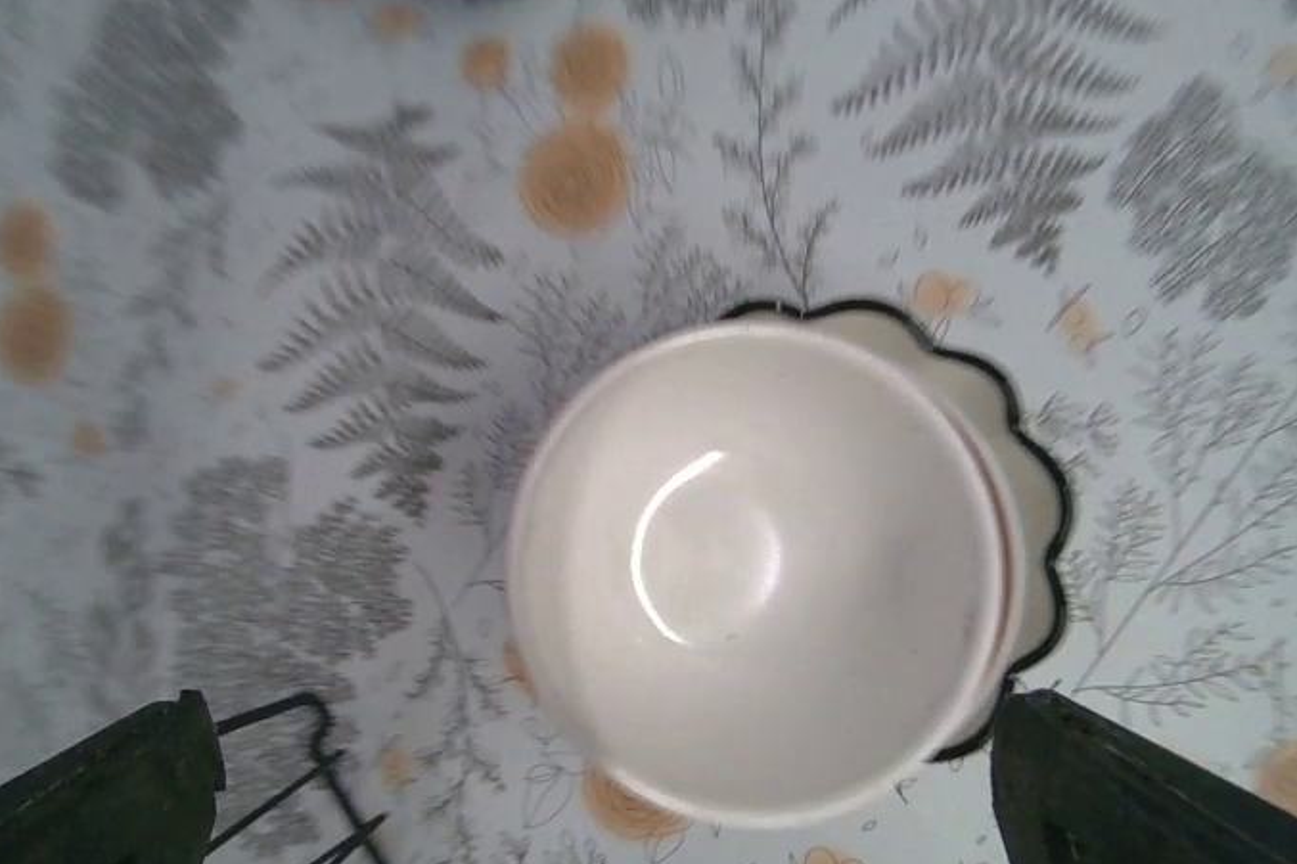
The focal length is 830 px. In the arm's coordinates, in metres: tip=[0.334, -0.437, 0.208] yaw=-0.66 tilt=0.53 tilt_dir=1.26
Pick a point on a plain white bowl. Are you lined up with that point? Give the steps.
Plain white bowl: pixel (757, 556)
Spot straight below the gripper: (700, 587)
Error right in the image ~ 0.016 m
Error up in the image ~ 0.009 m
Image right, in the arm's axes = (cos(yaw), sin(yaw)) = (cos(-0.66), sin(-0.66)) = (0.790, -0.613)
Image up, in the arm's axes = (-sin(yaw), cos(yaw)) = (0.613, 0.790)
Move = error right * image right + error up * image up = 0.016 * (0.790, -0.613) + 0.009 * (0.613, 0.790) = (0.018, -0.003) m
Goal = tip + move = (0.334, -0.437) + (0.018, -0.003) = (0.352, -0.440) m
Distance to move = sqrt(0.018**2 + (-0.003)**2) = 0.018 m
Lined up (within 0.02 m)? 0.018 < 0.02, so yes
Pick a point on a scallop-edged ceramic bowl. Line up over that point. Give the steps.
Scallop-edged ceramic bowl: pixel (864, 322)
Spot straight below the gripper: (700, 587)
Error right in the image ~ 0.047 m
Error up in the image ~ 0.075 m
Image right, in the arm's axes = (cos(yaw), sin(yaw)) = (cos(-0.66), sin(-0.66)) = (0.790, -0.613)
Image up, in the arm's axes = (-sin(yaw), cos(yaw)) = (0.613, 0.790)
Move = error right * image right + error up * image up = 0.047 * (0.790, -0.613) + 0.075 * (0.613, 0.790) = (0.083, 0.030) m
Goal = tip + move = (0.334, -0.437) + (0.083, 0.030) = (0.417, -0.407) m
Distance to move = sqrt(0.083**2 + 0.030**2) = 0.088 m
Lined up to begin with (within 0.02 m)? 0.088 >= 0.02, so no
